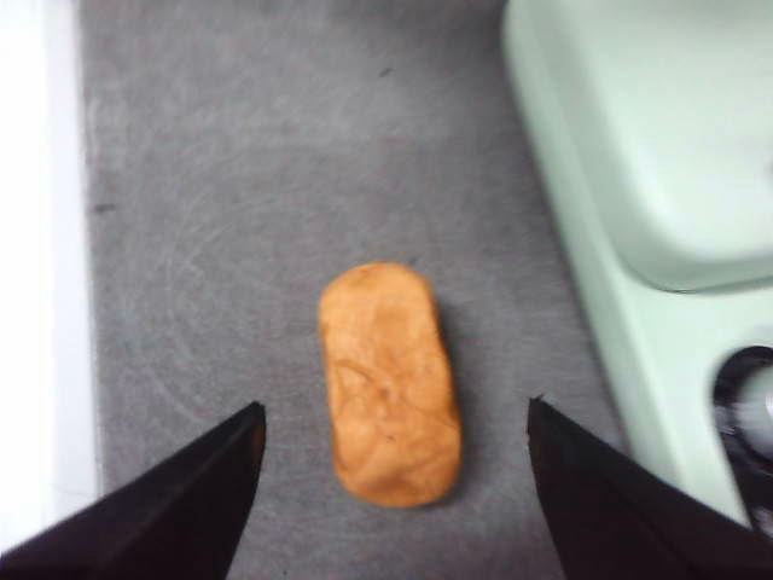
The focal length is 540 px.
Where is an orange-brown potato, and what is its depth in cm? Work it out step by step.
Location: (395, 425)
Opposite edges: (377, 264), (403, 506)
Apparent span = sqrt((403 - 377)^2 + (506 - 264)^2) = 243 px
Physical span ≈ 9.0 cm
Distance from the camera = focal length * physical span / apparent span = 540 * 9.0 / 243 = 20.0 cm
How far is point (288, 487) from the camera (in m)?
0.22
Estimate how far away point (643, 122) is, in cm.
18.7
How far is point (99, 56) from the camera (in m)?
0.27
